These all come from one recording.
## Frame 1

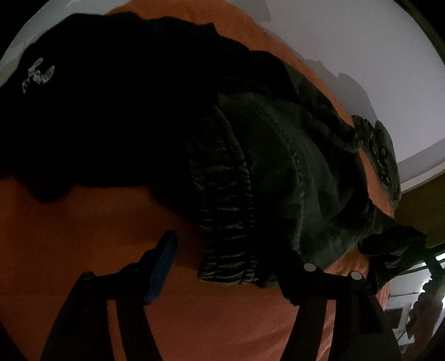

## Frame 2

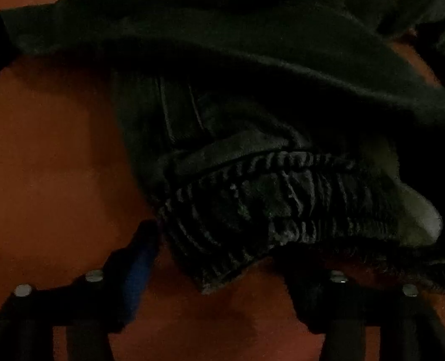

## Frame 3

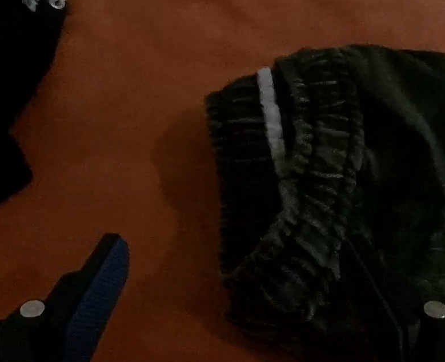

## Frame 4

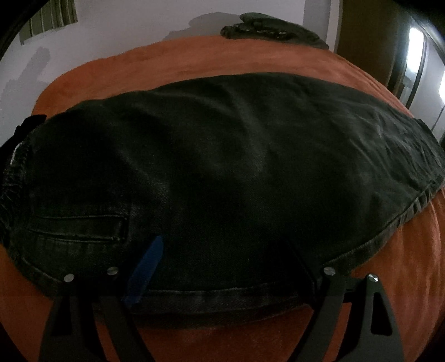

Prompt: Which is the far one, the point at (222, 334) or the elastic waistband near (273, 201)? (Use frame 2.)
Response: point at (222, 334)

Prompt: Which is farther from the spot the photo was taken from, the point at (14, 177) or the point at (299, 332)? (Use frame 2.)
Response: point at (14, 177)

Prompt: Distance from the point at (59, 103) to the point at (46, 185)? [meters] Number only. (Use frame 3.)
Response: 0.069

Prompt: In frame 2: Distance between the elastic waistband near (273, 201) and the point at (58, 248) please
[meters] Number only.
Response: 0.147

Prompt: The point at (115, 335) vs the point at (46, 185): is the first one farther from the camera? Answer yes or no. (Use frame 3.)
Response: No

